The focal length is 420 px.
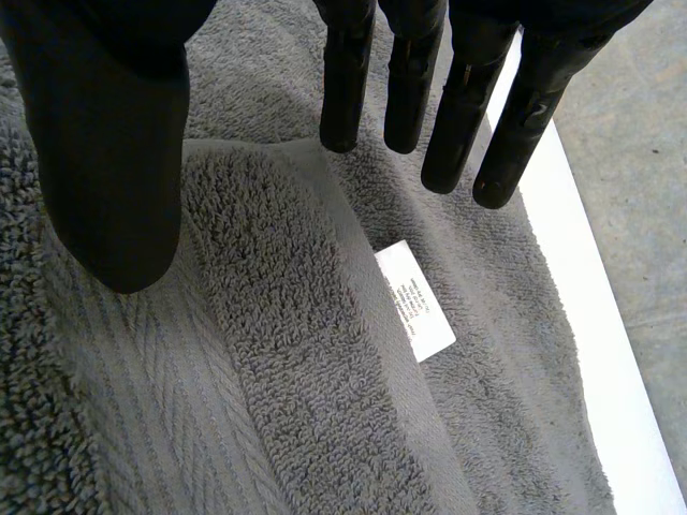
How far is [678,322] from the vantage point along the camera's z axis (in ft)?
1.543

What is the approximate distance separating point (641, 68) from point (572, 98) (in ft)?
0.300

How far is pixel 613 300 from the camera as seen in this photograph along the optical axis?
51.5 cm

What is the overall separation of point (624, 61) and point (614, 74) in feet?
0.068

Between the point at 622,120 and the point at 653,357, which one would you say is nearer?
the point at 653,357

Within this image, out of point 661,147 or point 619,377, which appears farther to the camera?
point 661,147

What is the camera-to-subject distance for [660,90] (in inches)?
22.21

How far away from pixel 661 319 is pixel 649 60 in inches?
14.51

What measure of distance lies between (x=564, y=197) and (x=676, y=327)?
0.631ft

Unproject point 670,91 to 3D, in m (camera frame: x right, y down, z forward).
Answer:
(0.439, -0.216, 0.556)

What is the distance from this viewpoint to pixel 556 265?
1.405 feet

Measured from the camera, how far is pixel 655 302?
49.3 centimetres

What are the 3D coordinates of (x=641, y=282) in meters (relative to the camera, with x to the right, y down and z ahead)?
(0.366, 0.035, 0.509)

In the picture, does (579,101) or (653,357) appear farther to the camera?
(579,101)

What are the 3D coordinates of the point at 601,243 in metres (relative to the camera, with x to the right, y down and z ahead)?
(0.347, -0.015, 0.556)

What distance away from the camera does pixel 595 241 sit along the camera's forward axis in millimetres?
561

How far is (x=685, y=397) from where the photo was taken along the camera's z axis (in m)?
0.446

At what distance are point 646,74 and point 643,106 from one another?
5.2 cm

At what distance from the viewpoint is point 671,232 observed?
50.3 cm

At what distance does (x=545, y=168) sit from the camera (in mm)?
532

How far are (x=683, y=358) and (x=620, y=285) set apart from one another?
0.103m
